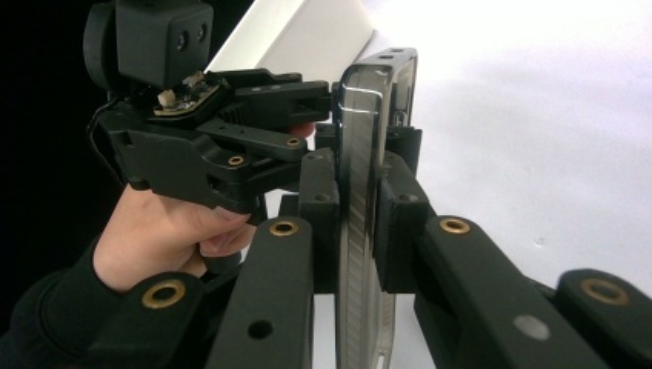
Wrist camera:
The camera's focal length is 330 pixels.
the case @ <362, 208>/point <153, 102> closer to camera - the case @ <362, 208>
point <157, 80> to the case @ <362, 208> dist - 10.8 cm
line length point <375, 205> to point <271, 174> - 4.3 cm
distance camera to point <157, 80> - 14.2 cm
